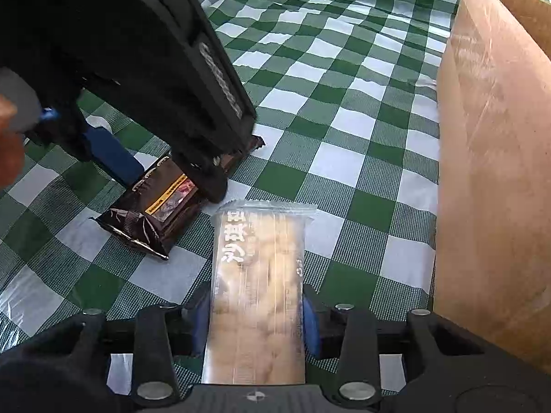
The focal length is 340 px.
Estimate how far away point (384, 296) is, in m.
0.17
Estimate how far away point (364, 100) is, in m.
0.28
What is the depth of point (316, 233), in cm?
19.8
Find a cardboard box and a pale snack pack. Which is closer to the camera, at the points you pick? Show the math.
Cardboard box: pixel (531, 223), depth ≈ 8.4 cm
Pale snack pack: pixel (256, 341), depth ≈ 11.4 cm
Depths: 8.4 < 11.4
Closer: cardboard box
